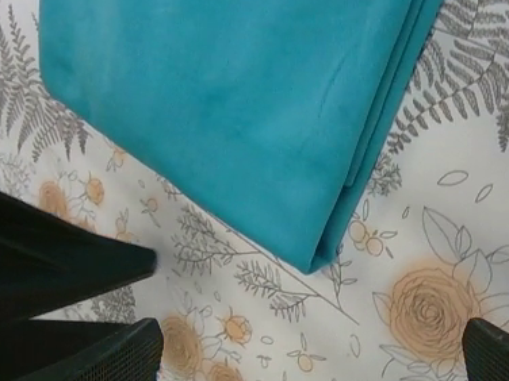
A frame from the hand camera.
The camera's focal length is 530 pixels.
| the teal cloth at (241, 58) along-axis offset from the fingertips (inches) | 5 |
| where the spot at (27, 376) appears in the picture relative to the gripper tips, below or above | below |
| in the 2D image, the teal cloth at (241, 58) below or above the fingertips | above |
